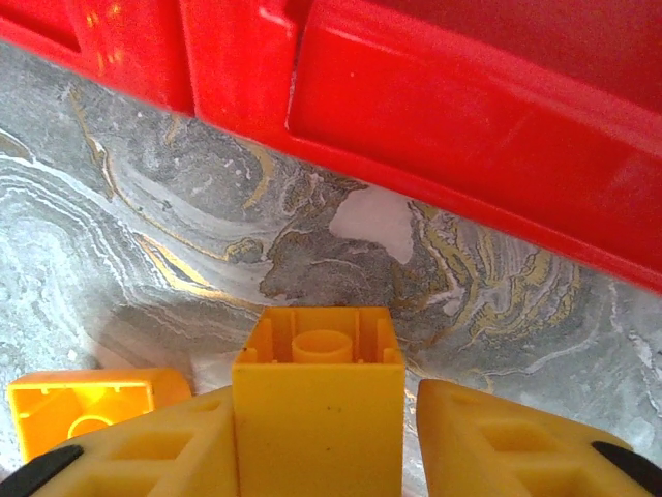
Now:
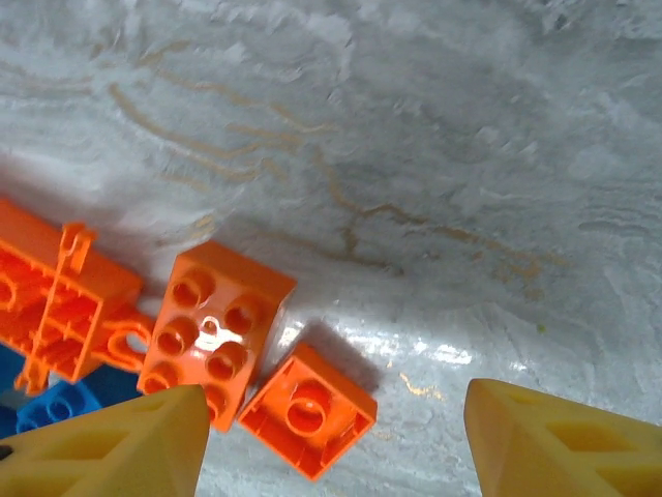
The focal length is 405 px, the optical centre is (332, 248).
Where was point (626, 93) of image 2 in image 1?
out of view
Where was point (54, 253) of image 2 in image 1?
out of view
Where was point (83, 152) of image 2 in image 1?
out of view
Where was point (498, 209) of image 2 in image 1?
out of view
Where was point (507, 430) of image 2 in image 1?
on the gripper
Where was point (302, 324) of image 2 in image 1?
out of view
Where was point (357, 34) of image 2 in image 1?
out of view
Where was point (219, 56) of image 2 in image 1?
out of view
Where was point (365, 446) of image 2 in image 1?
out of view
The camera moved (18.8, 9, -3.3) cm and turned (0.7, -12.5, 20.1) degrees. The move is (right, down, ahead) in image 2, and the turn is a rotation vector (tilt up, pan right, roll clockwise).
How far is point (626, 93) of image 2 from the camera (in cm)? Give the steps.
Same point in image 1: out of view, so can't triangulate
Depth ≈ 10.0 cm
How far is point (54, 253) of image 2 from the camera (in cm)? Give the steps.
Same point in image 1: out of view, so can't triangulate
Depth ≈ 12.0 cm
